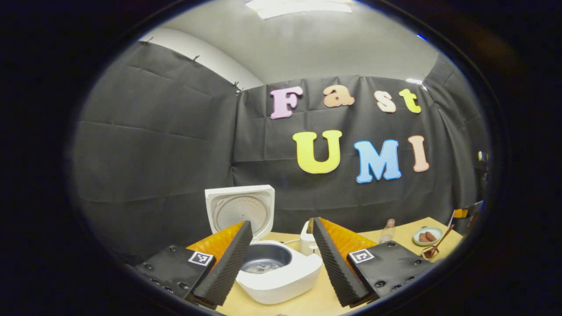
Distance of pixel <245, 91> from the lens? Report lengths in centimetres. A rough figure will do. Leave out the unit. 138
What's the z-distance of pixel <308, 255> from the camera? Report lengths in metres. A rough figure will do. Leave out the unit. 0.46
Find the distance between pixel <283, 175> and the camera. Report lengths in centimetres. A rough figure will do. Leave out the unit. 102
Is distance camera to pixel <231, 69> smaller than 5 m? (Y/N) Y.
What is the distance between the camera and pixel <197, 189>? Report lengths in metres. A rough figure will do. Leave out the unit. 0.84
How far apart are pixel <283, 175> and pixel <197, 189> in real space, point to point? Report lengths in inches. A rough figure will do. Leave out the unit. 25
